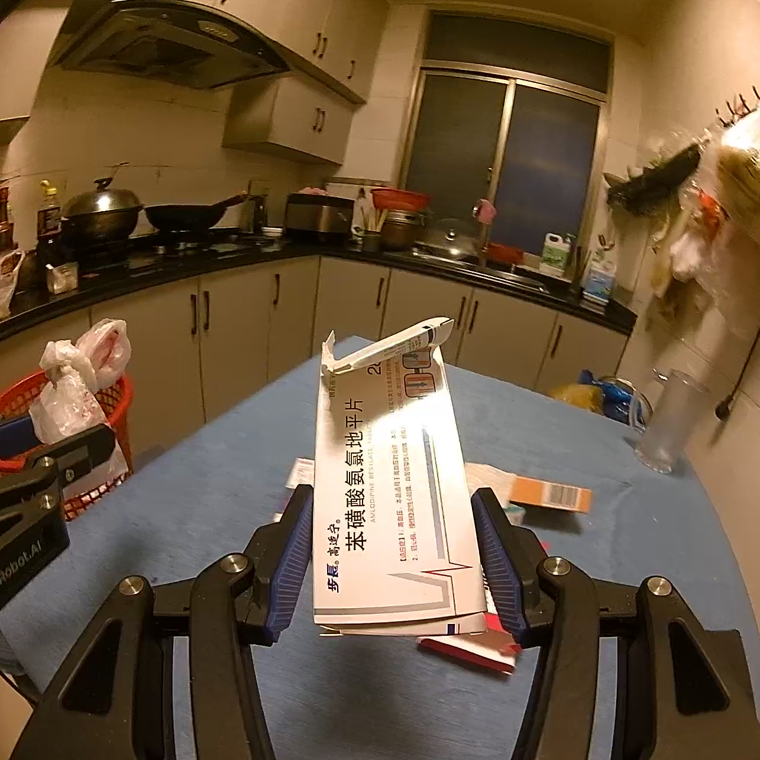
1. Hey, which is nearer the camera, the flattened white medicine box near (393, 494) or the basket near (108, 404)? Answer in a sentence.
When the flattened white medicine box near (393, 494) and the basket near (108, 404) are compared by distance to the camera, the closer is the flattened white medicine box.
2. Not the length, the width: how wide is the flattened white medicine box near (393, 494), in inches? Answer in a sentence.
From the image, the width of the flattened white medicine box near (393, 494) is estimated at 2.0 inches.
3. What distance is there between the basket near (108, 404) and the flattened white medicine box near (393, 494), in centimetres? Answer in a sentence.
The 3D distance between the basket near (108, 404) and the flattened white medicine box near (393, 494) comes to 42.2 centimetres.
